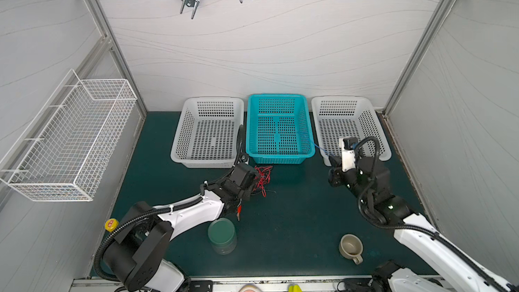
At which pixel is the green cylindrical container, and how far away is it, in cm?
(222, 238), 75.2 cm
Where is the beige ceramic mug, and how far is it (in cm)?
(351, 246), 84.1 cm
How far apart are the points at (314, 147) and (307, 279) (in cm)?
45.0
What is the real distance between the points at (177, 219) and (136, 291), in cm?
13.2
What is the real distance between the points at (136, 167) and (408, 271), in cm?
98.8
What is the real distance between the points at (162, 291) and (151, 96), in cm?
86.2
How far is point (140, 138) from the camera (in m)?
1.14
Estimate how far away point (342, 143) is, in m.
0.69
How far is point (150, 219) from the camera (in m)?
0.48
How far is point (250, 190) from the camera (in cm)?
82.1
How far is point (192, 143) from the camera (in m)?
1.11
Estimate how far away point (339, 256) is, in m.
0.82
